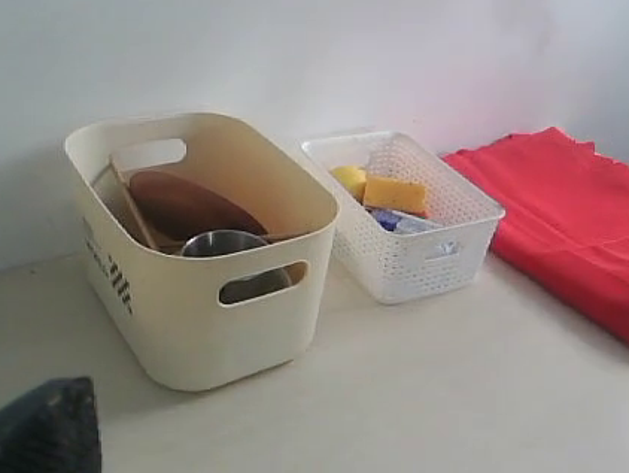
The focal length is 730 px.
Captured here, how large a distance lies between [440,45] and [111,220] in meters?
0.501

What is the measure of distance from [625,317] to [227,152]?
0.432m

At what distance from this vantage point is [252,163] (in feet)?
2.390

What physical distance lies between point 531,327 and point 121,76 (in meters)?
0.459

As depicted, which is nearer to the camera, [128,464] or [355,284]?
[128,464]

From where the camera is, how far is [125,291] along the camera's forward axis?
600mm

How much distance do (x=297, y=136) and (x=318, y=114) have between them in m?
0.035

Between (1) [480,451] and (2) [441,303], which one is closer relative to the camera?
(1) [480,451]

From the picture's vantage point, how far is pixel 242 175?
74.3cm

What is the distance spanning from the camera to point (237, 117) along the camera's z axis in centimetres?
78.7

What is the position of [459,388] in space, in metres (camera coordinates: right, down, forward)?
(0.128, 0.134, 0.638)

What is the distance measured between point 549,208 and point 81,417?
0.861 metres

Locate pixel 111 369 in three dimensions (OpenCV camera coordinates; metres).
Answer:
(-0.168, 0.110, 0.627)

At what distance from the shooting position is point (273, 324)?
0.602 meters

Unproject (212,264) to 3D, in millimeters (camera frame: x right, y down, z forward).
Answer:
(-72, 20, 530)

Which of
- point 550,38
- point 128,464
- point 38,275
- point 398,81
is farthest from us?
point 550,38

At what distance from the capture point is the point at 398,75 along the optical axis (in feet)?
2.894

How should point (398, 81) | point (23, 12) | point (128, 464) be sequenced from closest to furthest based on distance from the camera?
point (128, 464) < point (23, 12) < point (398, 81)

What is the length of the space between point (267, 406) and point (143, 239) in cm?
19.5

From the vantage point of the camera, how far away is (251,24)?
0.734 metres

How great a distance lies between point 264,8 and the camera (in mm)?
732

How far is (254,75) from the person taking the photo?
76.7 centimetres
